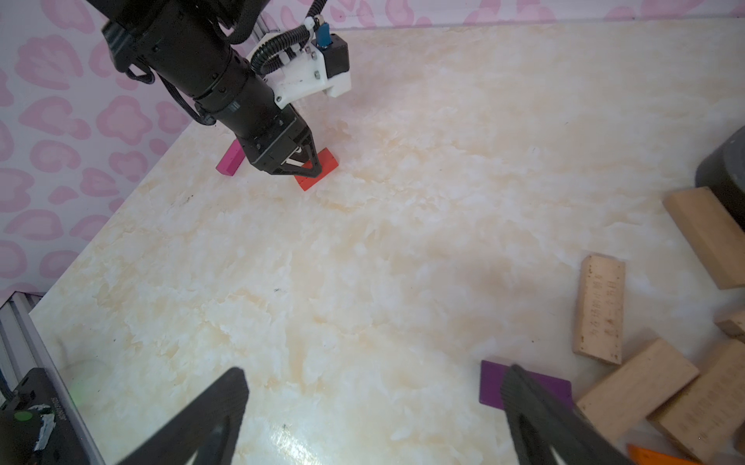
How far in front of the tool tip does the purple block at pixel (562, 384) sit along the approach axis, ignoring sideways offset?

6.1 cm

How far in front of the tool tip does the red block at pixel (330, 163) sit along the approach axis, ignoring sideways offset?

28.2 cm

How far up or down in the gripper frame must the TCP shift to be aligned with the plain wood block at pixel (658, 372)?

Down 7.0 cm

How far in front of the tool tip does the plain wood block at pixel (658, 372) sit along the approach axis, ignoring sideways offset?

5.7 cm

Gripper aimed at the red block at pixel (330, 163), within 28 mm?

No

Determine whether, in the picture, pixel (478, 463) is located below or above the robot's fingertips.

Below

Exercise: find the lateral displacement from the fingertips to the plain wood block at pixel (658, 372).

Right 19.5 cm

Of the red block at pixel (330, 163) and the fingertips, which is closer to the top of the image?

The red block at pixel (330, 163)

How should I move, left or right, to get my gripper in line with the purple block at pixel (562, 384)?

Right

